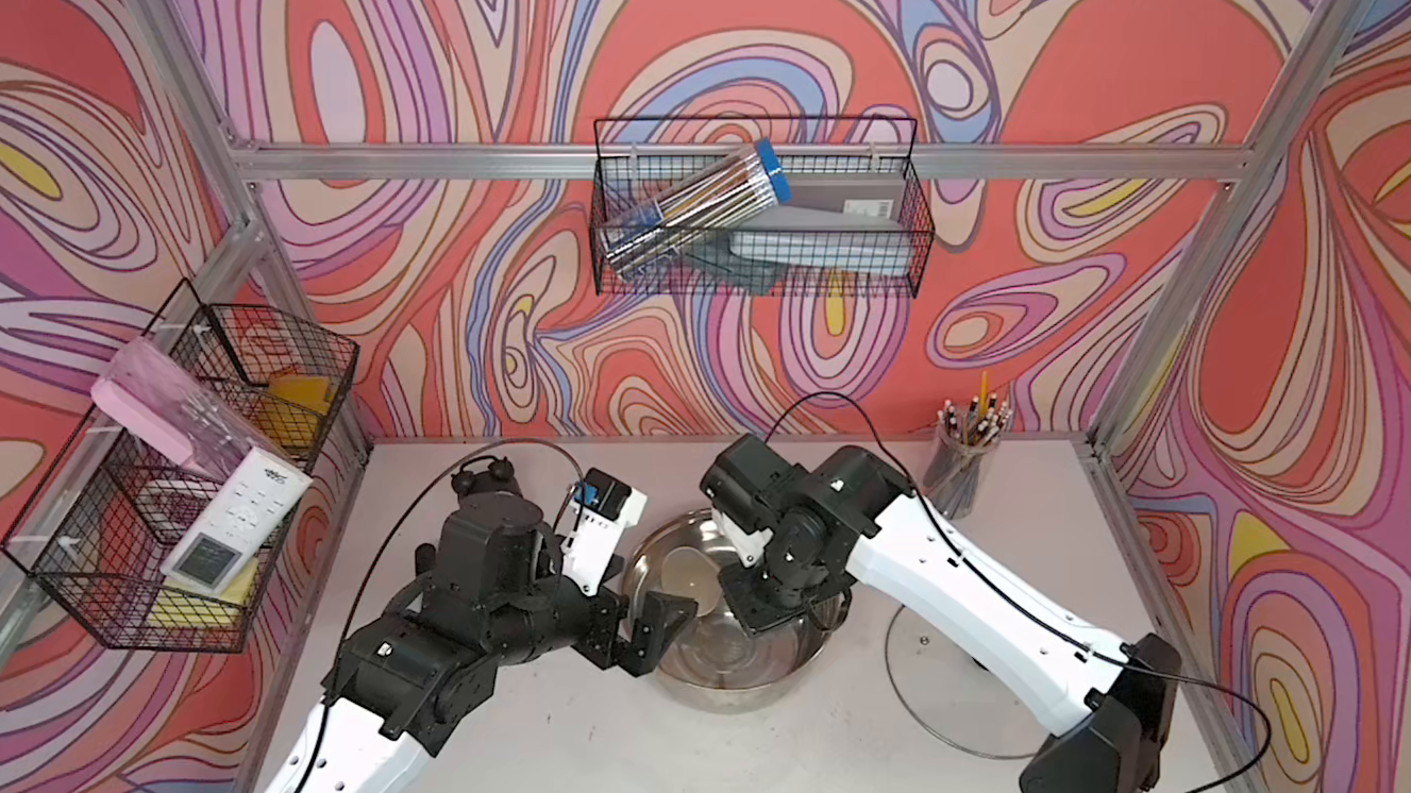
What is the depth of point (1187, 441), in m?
1.067
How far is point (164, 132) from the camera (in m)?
0.823
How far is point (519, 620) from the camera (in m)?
0.561
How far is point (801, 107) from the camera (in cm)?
89.6
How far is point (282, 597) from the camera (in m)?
1.047
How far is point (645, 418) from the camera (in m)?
1.239
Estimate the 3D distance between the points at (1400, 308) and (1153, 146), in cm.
32.8
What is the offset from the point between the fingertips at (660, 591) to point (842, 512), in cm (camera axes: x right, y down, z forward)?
13.3, -7.1, -15.7
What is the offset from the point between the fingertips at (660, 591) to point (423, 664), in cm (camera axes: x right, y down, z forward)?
-13.5, 2.2, -22.2
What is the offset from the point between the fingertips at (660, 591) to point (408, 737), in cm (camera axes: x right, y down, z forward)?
-13.9, 6.2, -23.7
